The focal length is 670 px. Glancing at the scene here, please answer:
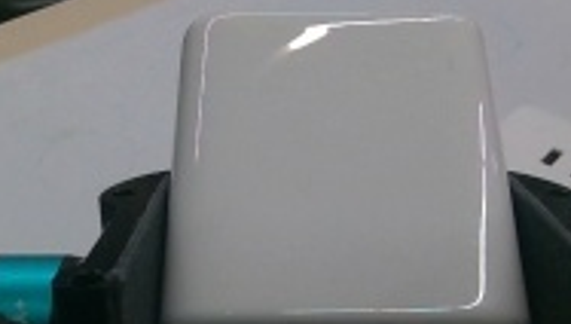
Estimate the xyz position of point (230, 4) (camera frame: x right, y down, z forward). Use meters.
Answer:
(-0.038, -0.107, 0.464)

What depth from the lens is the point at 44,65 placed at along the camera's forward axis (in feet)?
1.336

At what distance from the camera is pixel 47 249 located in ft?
0.957

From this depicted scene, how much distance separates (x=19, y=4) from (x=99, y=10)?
0.564 metres

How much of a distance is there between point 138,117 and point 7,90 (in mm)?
86

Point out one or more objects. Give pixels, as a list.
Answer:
- charger [337,197]

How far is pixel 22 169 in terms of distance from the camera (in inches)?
13.11

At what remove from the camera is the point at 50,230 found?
30.1 cm

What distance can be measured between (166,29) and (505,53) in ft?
0.704

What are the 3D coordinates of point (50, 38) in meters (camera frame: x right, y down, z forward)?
(-0.152, -0.079, 0.434)

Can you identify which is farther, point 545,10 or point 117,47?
point 545,10

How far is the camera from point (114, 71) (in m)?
0.401

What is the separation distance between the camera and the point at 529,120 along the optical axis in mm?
312

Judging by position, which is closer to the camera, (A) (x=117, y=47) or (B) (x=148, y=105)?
(B) (x=148, y=105)

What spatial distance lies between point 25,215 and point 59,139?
57 mm

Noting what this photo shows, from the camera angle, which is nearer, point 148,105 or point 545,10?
point 148,105

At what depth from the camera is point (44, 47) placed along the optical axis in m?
0.424

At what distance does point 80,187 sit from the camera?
1.055 feet
